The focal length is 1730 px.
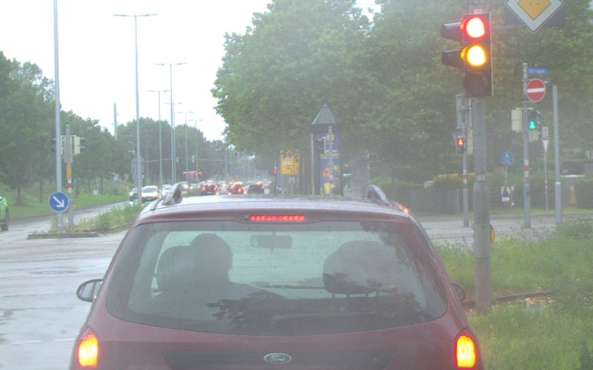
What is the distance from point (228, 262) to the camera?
612 centimetres

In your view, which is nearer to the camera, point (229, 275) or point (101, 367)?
point (229, 275)

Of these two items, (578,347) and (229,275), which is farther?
(578,347)

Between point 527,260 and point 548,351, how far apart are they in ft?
30.9

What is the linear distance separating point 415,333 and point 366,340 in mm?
186

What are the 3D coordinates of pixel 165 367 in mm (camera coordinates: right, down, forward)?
(-463, 641, 6082)

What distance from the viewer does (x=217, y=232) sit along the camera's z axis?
627cm

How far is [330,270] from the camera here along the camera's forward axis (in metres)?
6.18

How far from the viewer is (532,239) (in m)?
24.0

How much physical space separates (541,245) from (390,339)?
20.0 metres

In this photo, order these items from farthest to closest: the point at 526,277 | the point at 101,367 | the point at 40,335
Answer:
the point at 526,277, the point at 101,367, the point at 40,335

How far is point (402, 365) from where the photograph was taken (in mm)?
6115

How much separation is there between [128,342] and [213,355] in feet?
1.00

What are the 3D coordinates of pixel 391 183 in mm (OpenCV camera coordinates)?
(336, -5, 6140)

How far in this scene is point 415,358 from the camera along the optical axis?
6122mm

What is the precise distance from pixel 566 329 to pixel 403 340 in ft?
25.1

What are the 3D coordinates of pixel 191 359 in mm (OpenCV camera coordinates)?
(-369, 611, 6080)

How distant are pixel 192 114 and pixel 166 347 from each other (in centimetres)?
83

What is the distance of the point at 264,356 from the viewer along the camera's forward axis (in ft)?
20.1

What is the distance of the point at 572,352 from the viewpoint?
12.2 m

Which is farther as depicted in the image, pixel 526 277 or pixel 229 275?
pixel 526 277

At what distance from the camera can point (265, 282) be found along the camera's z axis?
6.16m

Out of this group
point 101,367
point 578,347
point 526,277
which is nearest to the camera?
point 101,367
